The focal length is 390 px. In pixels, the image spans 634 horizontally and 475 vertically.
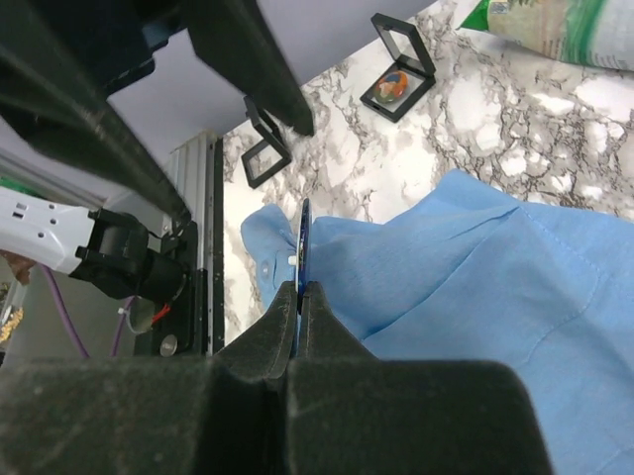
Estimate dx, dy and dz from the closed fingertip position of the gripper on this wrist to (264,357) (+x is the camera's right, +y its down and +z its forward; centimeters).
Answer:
(-0.5, 0.4, -7.0)

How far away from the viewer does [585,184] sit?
323 millimetres

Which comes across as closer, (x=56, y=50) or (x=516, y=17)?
(x=56, y=50)

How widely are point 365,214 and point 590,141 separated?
0.217 metres

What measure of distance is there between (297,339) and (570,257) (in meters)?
0.255

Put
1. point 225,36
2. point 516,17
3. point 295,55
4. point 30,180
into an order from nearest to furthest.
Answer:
point 225,36 < point 516,17 < point 295,55 < point 30,180

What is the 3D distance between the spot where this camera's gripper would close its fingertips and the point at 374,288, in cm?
15.8

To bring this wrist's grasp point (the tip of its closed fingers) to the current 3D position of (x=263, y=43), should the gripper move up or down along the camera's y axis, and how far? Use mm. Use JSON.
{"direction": "up", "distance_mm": 85}

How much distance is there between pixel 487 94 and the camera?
0.411 m

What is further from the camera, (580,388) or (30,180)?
(30,180)

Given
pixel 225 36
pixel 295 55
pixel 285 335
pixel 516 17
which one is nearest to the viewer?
pixel 285 335

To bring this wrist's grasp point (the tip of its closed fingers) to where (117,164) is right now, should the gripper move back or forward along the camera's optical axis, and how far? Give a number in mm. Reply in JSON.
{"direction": "back", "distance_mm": 20}

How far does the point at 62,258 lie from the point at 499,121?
0.471 metres

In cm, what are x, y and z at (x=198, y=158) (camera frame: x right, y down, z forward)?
(-20.7, -13.9, 66.5)

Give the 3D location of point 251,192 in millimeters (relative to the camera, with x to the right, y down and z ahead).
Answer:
(-97, -67, 552)

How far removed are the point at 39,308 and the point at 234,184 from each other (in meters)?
0.491

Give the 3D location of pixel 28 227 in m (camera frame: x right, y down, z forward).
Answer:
(-0.289, -0.012, 0.381)

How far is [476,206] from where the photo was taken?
343 millimetres

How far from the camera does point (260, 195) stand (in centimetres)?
53.9

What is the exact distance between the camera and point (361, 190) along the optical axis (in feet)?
1.468

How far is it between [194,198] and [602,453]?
57.0cm

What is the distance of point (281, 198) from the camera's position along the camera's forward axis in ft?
1.679

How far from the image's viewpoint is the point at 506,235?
285 millimetres

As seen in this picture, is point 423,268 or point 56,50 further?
point 423,268

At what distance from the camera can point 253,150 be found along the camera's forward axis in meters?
0.579

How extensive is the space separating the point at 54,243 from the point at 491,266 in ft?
1.360

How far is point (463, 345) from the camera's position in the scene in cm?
28.2
